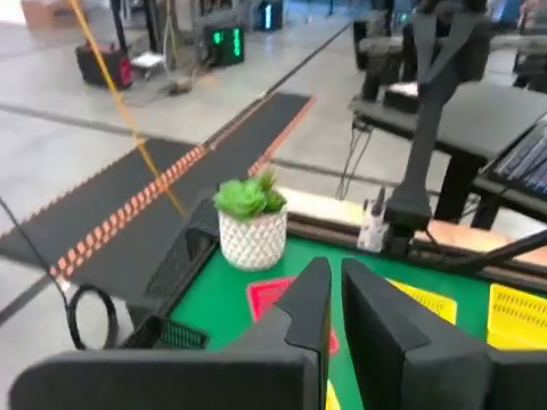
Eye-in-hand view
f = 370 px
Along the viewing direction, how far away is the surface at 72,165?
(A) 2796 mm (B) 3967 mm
(A)
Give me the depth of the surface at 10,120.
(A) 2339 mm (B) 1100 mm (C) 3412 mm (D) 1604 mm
(C)
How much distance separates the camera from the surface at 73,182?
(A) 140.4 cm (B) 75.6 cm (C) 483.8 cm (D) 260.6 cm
(D)
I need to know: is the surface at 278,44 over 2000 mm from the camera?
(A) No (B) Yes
(B)
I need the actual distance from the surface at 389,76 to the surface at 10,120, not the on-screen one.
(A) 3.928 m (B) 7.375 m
(A)
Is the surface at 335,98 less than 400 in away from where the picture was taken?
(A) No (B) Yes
(B)
